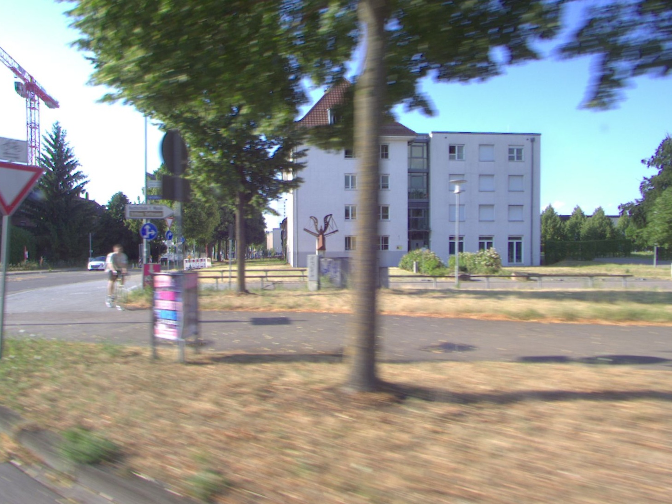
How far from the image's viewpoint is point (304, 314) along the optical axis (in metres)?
10.6

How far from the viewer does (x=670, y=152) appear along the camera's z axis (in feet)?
206

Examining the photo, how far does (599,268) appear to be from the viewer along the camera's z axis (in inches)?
1464

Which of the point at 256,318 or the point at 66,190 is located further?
the point at 66,190

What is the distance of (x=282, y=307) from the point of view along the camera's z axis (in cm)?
1172

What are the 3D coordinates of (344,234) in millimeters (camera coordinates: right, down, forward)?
(800, -1496, 41273)

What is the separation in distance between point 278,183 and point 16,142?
9260 millimetres

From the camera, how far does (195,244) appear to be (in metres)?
50.7

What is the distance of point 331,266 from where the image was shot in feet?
57.2

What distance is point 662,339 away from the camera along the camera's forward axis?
7.42m

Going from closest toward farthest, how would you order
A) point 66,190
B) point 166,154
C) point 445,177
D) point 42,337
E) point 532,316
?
point 166,154, point 42,337, point 532,316, point 445,177, point 66,190

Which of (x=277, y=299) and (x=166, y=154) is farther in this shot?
(x=277, y=299)

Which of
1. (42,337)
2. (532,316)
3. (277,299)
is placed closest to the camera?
(42,337)

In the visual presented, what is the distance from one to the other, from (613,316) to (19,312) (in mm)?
14301

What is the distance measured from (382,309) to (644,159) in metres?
78.4

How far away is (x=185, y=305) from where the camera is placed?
19.8 feet

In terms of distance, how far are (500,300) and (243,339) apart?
7.96 m

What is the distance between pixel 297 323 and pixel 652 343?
6.12m

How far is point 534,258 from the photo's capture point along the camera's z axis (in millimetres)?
43470

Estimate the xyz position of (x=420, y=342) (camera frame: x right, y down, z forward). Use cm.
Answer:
(139, 144, 749)

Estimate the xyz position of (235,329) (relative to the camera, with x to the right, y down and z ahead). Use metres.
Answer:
(-1.98, 1.47, 8.79)

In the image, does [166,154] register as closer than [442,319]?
Yes

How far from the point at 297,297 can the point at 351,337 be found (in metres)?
6.61
